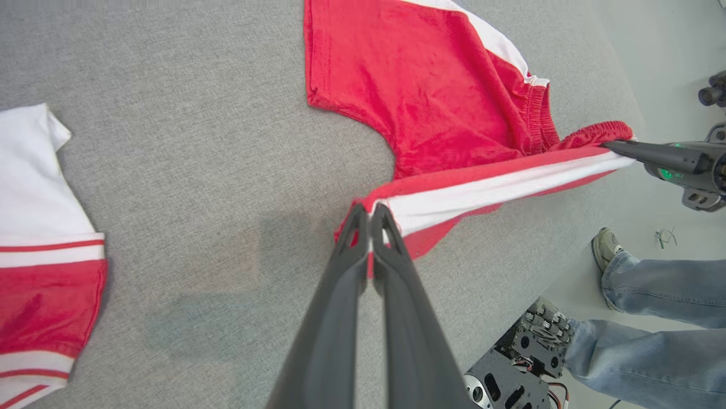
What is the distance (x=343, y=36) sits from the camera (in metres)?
0.263

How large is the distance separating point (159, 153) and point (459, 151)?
26.6 centimetres

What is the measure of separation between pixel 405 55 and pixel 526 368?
2.212ft

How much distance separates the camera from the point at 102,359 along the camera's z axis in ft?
0.561

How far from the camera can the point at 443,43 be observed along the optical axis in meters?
0.300

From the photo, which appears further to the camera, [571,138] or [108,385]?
[571,138]

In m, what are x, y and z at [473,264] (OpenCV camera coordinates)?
(0.119, 0.072, 0.295)

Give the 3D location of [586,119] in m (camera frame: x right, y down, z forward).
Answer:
(0.339, -0.118, 0.408)

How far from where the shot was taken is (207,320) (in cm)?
19.6

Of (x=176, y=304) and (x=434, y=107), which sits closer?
(x=176, y=304)

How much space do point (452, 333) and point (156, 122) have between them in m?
0.323

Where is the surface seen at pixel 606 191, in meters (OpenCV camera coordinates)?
(0.376, -0.010, 0.416)

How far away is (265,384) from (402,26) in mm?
351

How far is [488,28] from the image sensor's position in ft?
1.047

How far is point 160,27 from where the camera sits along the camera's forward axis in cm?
21.3

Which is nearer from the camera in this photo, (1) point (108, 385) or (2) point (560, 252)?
(1) point (108, 385)

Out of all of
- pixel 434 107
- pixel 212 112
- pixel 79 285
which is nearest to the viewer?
pixel 79 285

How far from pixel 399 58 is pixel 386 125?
75 millimetres

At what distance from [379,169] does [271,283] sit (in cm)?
13.4

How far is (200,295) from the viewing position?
0.196m

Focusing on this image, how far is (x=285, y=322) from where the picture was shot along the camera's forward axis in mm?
216

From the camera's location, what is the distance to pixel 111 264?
0.586ft

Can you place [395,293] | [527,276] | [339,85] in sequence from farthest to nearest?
1. [527,276]
2. [339,85]
3. [395,293]
